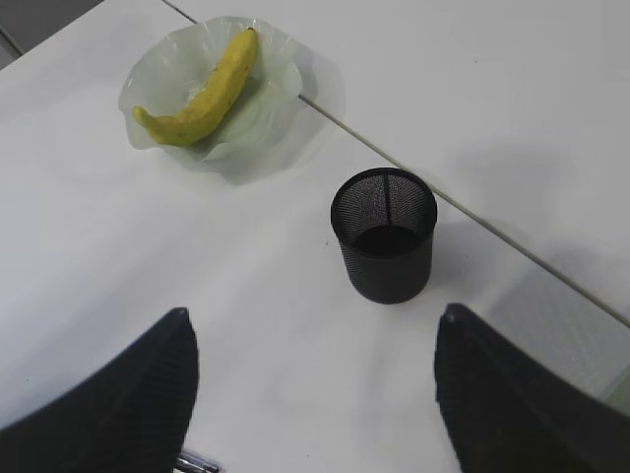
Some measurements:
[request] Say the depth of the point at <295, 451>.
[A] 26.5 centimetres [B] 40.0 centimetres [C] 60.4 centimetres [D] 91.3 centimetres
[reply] B
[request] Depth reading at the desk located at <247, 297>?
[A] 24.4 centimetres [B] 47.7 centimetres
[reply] B
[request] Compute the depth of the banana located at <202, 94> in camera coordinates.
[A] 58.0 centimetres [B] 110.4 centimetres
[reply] A
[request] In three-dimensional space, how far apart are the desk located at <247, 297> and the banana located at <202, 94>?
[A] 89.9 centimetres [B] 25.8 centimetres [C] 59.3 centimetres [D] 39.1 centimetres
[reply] B
